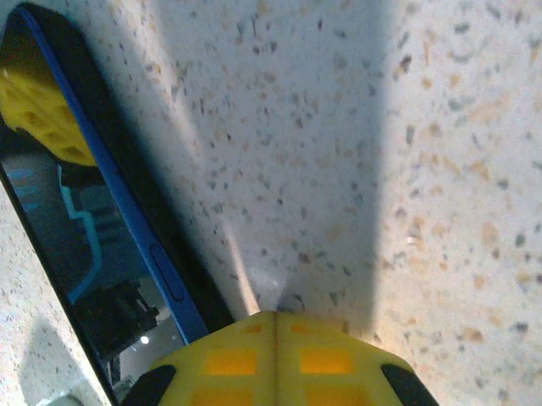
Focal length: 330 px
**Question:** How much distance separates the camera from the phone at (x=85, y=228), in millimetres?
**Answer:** 125 millimetres

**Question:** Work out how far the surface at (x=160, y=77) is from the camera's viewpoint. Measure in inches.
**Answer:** 3.8 inches

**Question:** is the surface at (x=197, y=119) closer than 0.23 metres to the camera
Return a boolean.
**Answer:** True

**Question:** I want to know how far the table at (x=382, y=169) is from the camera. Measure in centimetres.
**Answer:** 7.2 centimetres

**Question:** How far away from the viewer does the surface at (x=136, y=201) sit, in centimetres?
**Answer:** 9.7 centimetres

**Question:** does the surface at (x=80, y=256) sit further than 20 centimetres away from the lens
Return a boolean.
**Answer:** False

